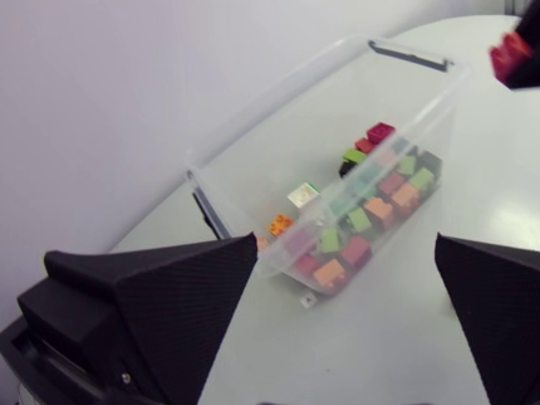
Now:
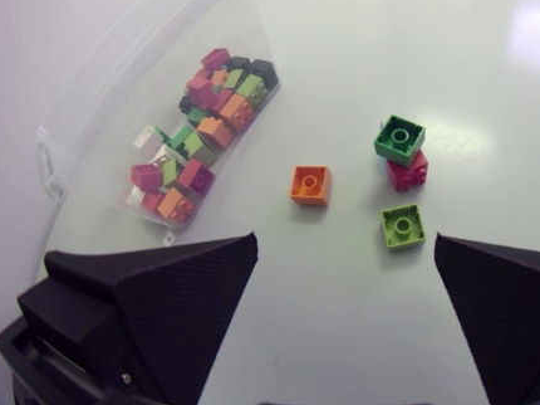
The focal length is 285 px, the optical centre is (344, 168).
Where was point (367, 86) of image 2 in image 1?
[516, 205]
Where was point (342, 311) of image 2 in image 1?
[466, 392]
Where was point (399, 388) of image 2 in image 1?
out of view
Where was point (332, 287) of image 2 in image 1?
[463, 373]
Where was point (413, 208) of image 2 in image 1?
hidden
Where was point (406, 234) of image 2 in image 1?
hidden
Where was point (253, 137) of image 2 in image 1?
[412, 227]
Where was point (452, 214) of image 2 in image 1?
out of view
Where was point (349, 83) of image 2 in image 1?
[502, 198]
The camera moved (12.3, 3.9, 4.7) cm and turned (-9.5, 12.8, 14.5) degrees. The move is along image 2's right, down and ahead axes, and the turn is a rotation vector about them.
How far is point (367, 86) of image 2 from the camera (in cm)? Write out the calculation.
In image 1: (516, 205)
Lens distortion: too large to triangulate
Estimated depth ~ 32.7 cm
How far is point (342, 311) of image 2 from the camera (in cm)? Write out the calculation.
In image 1: (466, 392)
Lens distortion: too large to triangulate
Estimated depth ~ 21.9 cm
